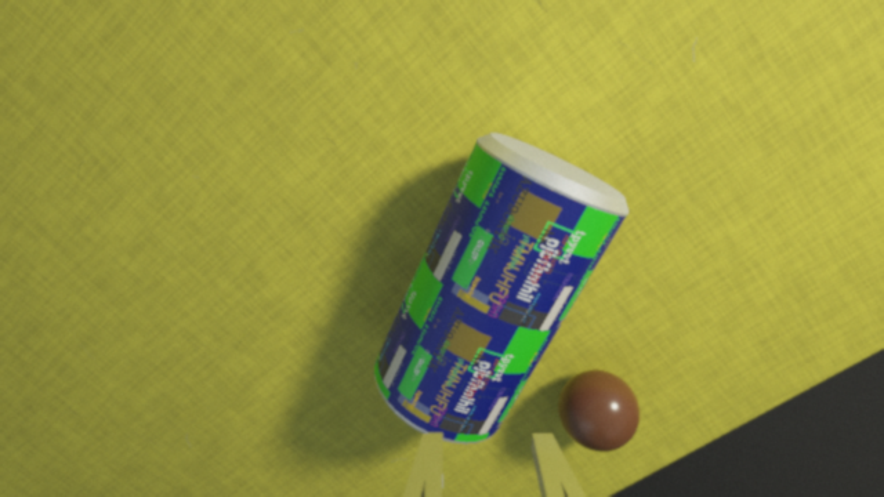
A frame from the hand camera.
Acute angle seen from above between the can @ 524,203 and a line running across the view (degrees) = 66
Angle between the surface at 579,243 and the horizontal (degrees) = 24
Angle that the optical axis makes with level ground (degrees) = 69
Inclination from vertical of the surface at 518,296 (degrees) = 86
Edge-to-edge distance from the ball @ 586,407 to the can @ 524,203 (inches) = 1.2
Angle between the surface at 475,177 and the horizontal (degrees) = 63
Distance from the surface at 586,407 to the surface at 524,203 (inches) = 4.7
